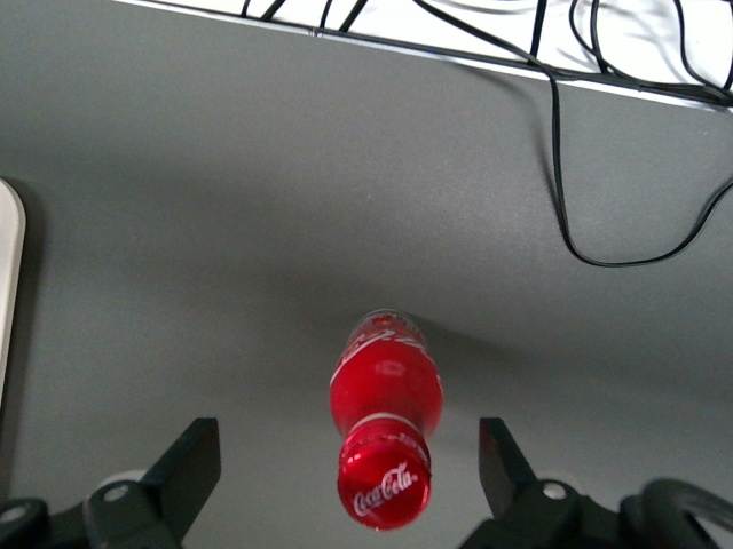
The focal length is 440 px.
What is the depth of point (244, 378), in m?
0.31
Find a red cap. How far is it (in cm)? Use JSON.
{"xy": [385, 458], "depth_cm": 12.2}
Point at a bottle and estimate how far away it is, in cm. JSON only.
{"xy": [385, 382], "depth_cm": 16.2}
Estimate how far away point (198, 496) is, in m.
0.12
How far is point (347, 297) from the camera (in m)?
0.31
